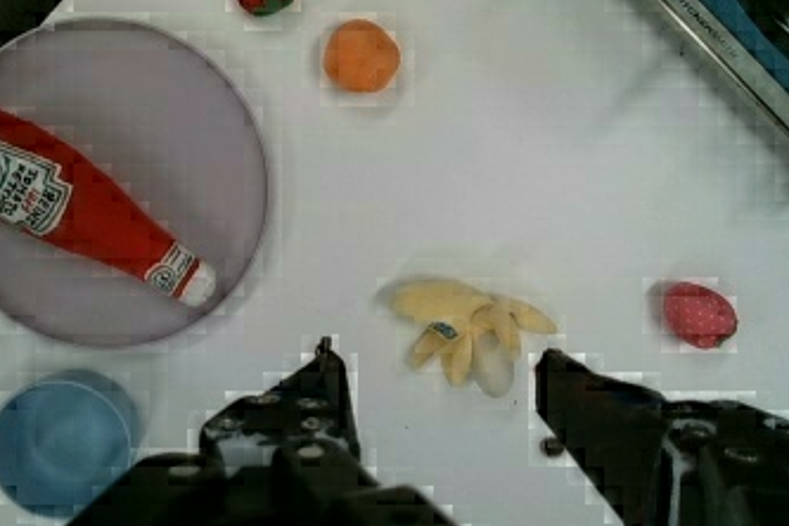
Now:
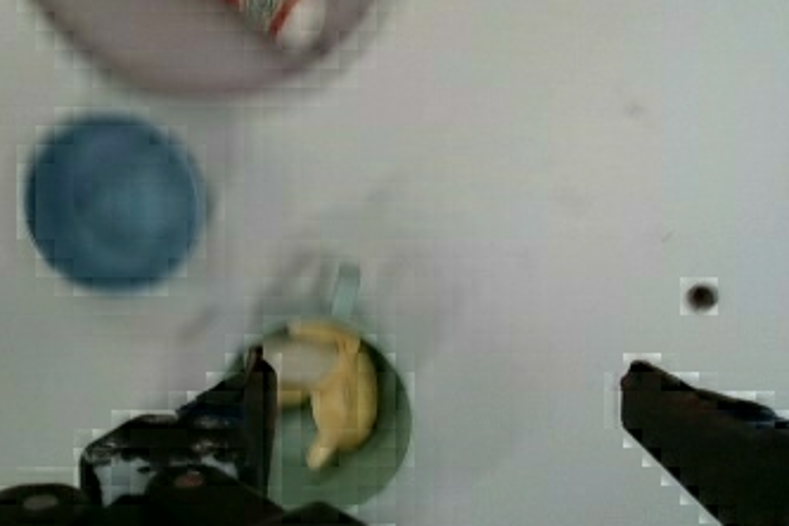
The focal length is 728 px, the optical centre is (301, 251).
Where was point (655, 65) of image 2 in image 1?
out of view
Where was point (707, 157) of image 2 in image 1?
out of view
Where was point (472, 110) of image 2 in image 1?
out of view
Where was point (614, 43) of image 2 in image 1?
out of view
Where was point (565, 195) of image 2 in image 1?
out of view
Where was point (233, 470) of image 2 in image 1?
on the gripper
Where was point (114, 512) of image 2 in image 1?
on the gripper
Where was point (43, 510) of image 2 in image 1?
on the gripper
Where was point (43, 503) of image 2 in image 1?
on the gripper
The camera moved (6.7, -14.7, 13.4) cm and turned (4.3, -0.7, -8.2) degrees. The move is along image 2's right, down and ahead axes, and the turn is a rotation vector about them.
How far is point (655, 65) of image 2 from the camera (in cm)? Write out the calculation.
In image 1: out of view, so can't triangulate
Estimated depth ≈ 48.2 cm
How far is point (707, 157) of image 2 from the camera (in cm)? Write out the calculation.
In image 1: out of view, so can't triangulate
Estimated depth ≈ 47.7 cm
